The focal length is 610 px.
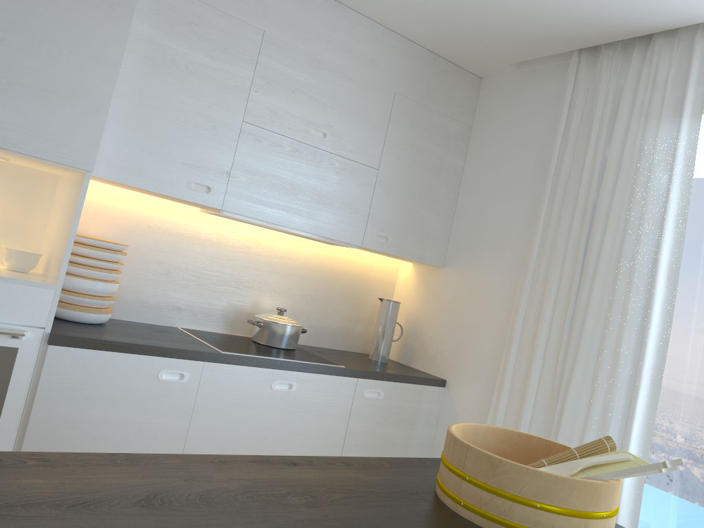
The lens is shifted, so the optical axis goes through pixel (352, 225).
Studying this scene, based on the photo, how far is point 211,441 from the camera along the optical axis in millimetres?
2549

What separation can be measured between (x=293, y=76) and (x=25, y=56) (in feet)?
3.86

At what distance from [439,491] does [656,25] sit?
2.22m

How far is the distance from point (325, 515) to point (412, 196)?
2.42 m

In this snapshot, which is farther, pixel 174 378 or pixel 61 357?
pixel 174 378

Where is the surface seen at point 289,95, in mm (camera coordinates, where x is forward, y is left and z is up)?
(2900, 297, 618)

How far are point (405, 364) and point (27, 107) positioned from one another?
241 centimetres

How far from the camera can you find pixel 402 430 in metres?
3.14

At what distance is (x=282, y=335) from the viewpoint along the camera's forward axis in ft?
10.0

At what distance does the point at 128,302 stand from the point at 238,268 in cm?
58

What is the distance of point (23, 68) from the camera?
82.2 inches

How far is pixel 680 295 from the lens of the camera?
251 cm

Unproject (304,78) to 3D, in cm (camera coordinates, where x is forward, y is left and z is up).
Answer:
(294, 23, 71)

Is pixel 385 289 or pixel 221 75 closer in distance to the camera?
pixel 221 75

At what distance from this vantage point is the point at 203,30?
8.69 ft

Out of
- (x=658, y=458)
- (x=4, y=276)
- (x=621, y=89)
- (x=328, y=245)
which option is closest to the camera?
(x=4, y=276)

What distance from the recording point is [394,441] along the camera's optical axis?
3115mm

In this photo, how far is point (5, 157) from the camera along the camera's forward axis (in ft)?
7.63

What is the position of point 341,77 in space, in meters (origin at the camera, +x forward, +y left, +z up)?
(3.06, 0.05, 0.75)

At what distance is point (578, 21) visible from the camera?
2708mm

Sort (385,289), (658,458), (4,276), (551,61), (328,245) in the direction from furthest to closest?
(385,289), (328,245), (551,61), (658,458), (4,276)

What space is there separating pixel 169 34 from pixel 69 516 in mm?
2120

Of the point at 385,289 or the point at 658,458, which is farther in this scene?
the point at 385,289
